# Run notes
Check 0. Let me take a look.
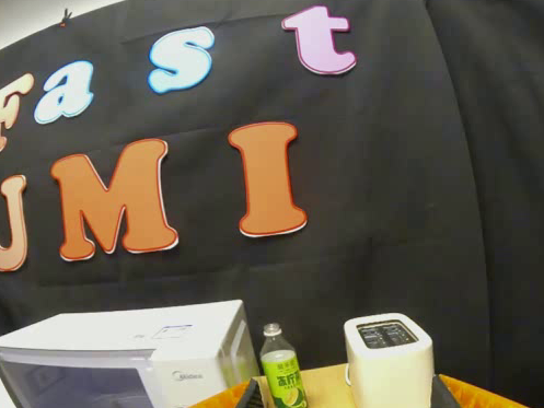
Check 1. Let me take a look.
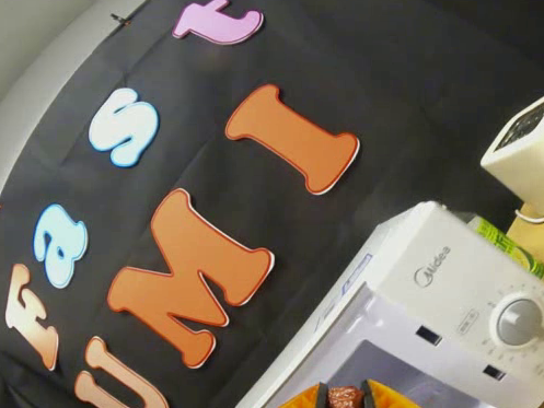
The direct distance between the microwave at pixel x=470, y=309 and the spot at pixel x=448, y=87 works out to 67.7 cm.
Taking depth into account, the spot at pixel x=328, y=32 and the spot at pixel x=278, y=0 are 21.4 cm apart.
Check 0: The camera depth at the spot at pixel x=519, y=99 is 68.1 cm.
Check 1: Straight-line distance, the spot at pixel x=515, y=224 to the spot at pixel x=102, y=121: 109.4 cm.
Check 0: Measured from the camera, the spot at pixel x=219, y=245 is 84.6 cm away.
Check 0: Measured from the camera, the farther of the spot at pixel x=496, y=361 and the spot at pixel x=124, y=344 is the spot at pixel x=496, y=361.
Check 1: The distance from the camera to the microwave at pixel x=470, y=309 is 20.2 cm.
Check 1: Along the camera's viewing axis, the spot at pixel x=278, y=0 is 83.6 cm out.
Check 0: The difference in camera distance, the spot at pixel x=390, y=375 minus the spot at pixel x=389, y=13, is -50.9 cm.
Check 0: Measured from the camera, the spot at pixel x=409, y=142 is 86.6 cm away.
